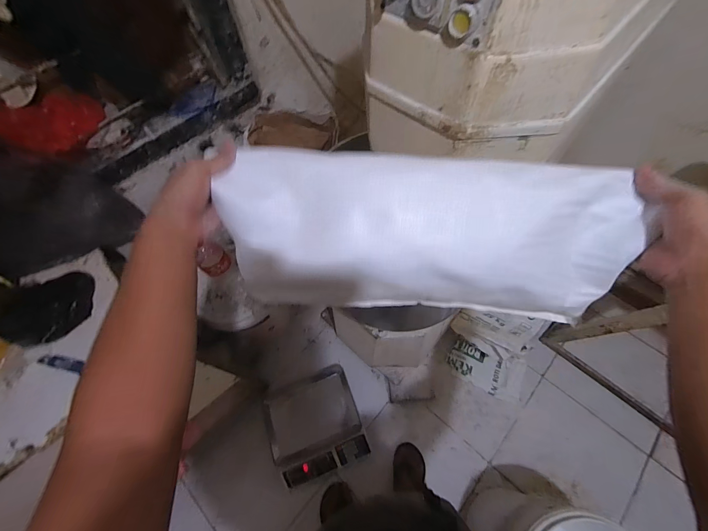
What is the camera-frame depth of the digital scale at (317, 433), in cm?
114.6
